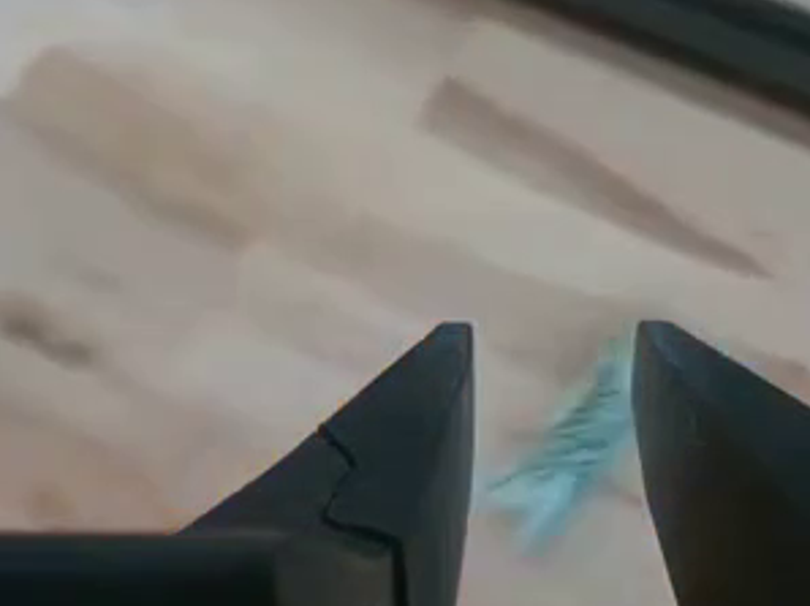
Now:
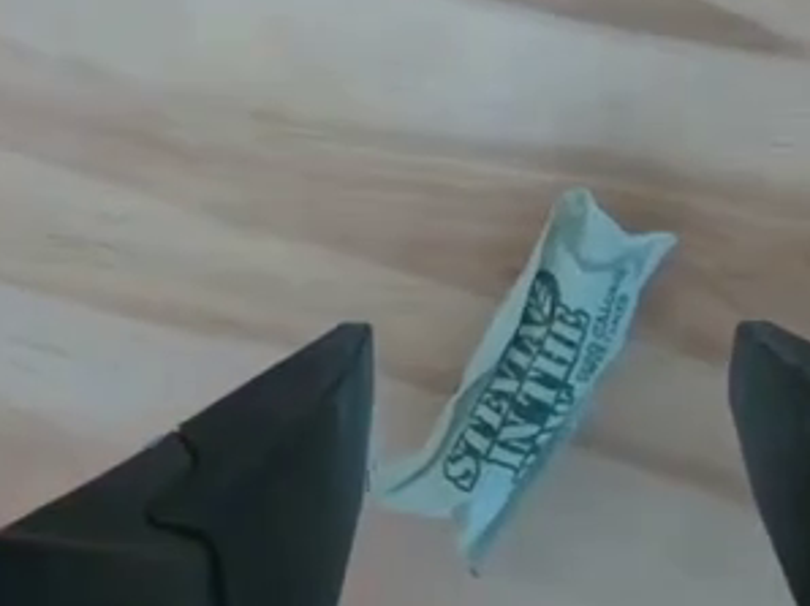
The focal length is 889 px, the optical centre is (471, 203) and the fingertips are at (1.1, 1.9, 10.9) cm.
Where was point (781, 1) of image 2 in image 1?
[761, 247]
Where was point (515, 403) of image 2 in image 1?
[573, 442]
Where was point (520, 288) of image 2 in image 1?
[585, 376]
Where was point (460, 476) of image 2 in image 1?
[534, 481]
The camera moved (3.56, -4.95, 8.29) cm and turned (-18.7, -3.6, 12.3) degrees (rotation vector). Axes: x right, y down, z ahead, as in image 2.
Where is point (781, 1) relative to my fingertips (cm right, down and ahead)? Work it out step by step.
Match in image 1: (761, 247)
Lens distortion: small
With the camera's turn undone = (761, 247) rotated by (18.7, 3.6, -12.3) degrees = (811, -126)
Disparity in y = -126 − 1 = -127 px
Pixels from centre = -126 − 203 = -329 px
Depth = (focal length × move down − pixels from centre × move ahead) / disparity = (889 × (-4.95) − (-329) × 8.29) / (-127) = (-4400.55 − (-2727.41)) / (-127) = -1673.14 / (-127) = 13.2 cm
Right of the camera = (x − centre x) × depth / focal length = (781 − 471) × 13.2 / 889 = 4.6 cm
Down from the camera = (y − centre y) × depth / focal length = (1 − 203) × 13.2 / 889 = -3.0 cm
From the fingertips = (right, down, depth) − fingertips = (4.6, -3.0, 13.2) − (1.1, 1.9, 10.9) = (3.5, -4.9, 2.3) cm
Is that point where the fingertips would close? no
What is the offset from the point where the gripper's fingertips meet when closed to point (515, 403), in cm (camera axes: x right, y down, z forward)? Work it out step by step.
Match in image 1: (573, 442)
Lens distortion: small
With the camera's turn undone = (573, 442) rotated by (18.7, 3.6, -12.3) degrees = (643, 117)
Disparity in y = 117 − 403 = -286 px
Pixels from centre = 117 − 203 = -86 px
Depth = (focal length × move down − pixels from centre × move ahead) / disparity = (889 × (-4.95) − (-86) × 8.29) / (-286) = (-4400.55 − (-712.94)) / (-286) = -3687.61 / (-286) = 12.9 cm
Right of the camera = (x − centre x) × depth / focal length = (515 − 471) × 12.9 / 889 = 0.6 cm
Down from the camera = (y − centre y) × depth / focal length = (403 − 203) × 12.9 / 889 = 2.9 cm
From the fingertips = (right, down, depth) − fingertips = (0.6, 2.9, 12.9) − (1.1, 1.9, 10.9) = (-0.5, 1.0, 2.0) cm
Is that point where the fingertips would close? maybe
